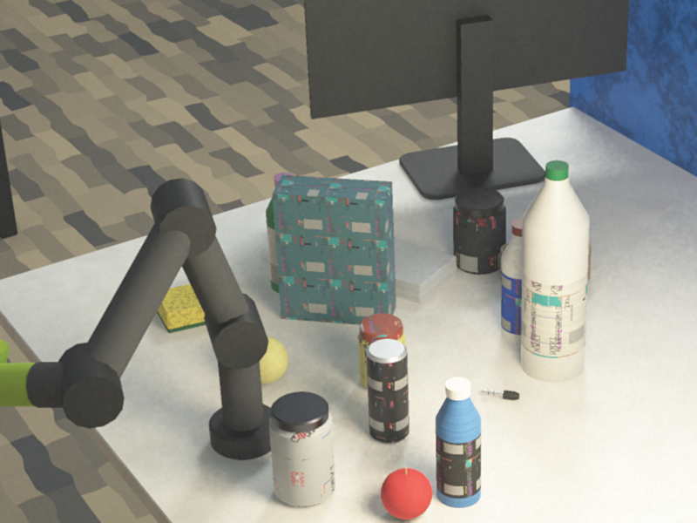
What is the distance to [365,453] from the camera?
2234 mm

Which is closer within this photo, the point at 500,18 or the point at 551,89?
the point at 500,18

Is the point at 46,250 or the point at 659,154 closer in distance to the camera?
the point at 659,154

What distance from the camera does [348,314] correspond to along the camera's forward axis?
2.502m

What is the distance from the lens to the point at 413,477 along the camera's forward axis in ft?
6.860

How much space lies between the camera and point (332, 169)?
434.3 cm

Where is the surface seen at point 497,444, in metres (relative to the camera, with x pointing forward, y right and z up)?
(2.238, 0.195, -0.239)

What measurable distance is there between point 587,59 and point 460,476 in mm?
1015

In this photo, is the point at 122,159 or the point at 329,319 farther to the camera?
the point at 122,159

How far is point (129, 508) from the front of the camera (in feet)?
10.409

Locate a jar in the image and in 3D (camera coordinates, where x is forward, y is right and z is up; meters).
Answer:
[301,449], at (2.090, -0.057, -0.228)

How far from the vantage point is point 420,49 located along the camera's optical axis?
2783 millimetres

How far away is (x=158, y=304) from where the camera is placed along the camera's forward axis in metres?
2.031

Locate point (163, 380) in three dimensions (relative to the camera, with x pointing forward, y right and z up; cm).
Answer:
(240.2, -25.9, -16.6)

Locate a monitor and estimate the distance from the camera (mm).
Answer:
(460, 64), 2791 mm

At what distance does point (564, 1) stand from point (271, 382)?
0.872m

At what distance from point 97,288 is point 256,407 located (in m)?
0.511

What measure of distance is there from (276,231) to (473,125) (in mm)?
530

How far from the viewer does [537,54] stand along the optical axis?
112.08 inches
